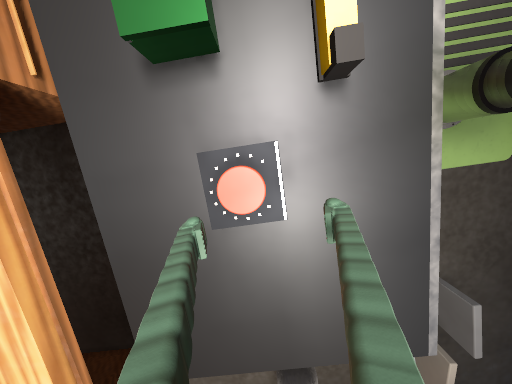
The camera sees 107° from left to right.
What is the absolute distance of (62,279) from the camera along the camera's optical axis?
4.747ft

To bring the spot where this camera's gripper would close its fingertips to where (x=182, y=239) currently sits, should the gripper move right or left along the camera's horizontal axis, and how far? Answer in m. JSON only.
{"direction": "left", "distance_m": 0.078}

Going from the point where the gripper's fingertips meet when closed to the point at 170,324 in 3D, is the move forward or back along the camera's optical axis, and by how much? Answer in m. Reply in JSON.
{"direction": "back", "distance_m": 0.148}

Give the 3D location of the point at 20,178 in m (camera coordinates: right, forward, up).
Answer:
(-1.627, 1.311, 0.093)

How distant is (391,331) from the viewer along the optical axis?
0.210ft

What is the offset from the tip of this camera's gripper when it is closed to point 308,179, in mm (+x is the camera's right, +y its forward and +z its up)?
(125, 255, 70)

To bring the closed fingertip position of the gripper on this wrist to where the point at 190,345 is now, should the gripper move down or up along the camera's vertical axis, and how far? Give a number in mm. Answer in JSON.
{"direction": "down", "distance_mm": 37}

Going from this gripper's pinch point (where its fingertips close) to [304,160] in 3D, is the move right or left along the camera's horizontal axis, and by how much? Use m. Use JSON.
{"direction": "right", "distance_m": 0.113}

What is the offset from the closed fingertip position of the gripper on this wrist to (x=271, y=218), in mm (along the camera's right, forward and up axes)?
(27, 209, -24)

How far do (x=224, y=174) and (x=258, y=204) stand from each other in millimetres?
91

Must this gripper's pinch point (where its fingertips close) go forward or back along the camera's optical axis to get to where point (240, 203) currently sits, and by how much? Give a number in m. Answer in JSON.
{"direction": "forward", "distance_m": 0.155}

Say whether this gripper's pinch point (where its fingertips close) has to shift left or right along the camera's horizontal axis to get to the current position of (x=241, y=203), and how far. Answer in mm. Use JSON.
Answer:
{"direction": "left", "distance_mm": 39}

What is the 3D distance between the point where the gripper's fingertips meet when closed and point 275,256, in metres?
0.331

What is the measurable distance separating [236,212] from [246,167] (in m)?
0.094

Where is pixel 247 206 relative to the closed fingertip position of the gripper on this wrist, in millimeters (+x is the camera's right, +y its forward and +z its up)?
(-27, 155, 8)

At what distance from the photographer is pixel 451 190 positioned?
49.41 inches

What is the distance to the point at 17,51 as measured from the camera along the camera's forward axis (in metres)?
0.705

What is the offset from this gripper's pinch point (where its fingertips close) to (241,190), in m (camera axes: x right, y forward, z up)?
(-0.038, 0.150, 0.041)

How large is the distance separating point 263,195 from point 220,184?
8.9cm

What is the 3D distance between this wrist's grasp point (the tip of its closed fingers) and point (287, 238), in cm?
30.9
